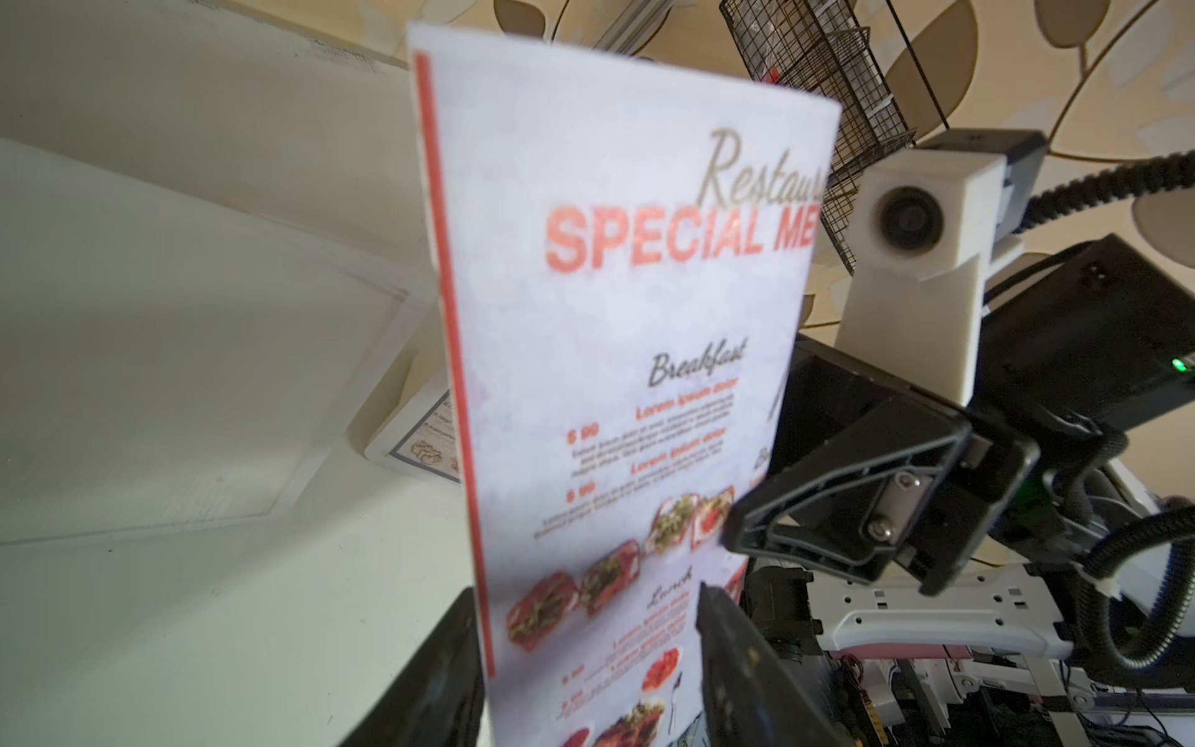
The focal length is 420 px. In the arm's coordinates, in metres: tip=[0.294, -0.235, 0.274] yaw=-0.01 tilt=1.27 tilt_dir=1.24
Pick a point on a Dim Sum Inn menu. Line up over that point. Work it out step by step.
Dim Sum Inn menu: pixel (624, 182)
Spot straight below the gripper: (588, 608)
Error right in the image ≈ -0.050 m (measured in the arm's xy plane; from this camera angle, the point appears right of the landing spot)
Error up in the image ≈ 0.040 m
Image right, in the arm's axes = (cos(yaw), sin(yaw)) = (cos(-0.01), sin(-0.01)) = (1.000, -0.010)
Image up, in the arm's axes = (-sin(yaw), cos(yaw)) = (0.010, 1.000)
Move = error right × image right + error up × image up = -0.050 × (1.000, -0.010) + 0.040 × (0.010, 1.000) = (-0.050, 0.041) m
Target = tip + move = (0.294, -0.235) + (-0.050, 0.041) = (0.244, -0.194) m
Distance to move = √((-0.050)² + 0.041²) = 0.065 m
Lined up to begin with (within 0.02 m)? 0.065 ≥ 0.02, so no
